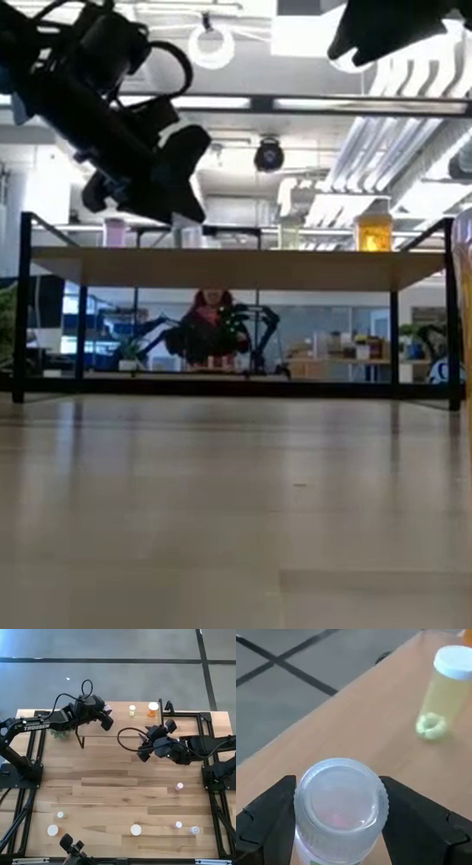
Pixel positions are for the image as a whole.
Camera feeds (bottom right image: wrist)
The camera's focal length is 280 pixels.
<question>Depth estimate for the yellow-green bottle located at (450, 691), please. Roughly is fine.</question>
<answer>7 inches or so.</answer>
<question>Depth estimate for the small pinkish bottle located at (339, 809), please. Roughly is fine.</question>
<answer>4 inches or so.</answer>
<question>Depth estimate for point (380, 797), please. Roughly is fine.</question>
<answer>4 inches or so.</answer>
<question>Depth estimate for point (388, 768), please. Roughly is fine.</question>
<answer>7 inches or so.</answer>
<question>Depth estimate for point (373, 829), please. Roughly is fine.</question>
<answer>4 inches or so.</answer>
<question>Depth estimate for point (339, 638), please. Roughly is fine.</question>
<answer>84 inches or so.</answer>
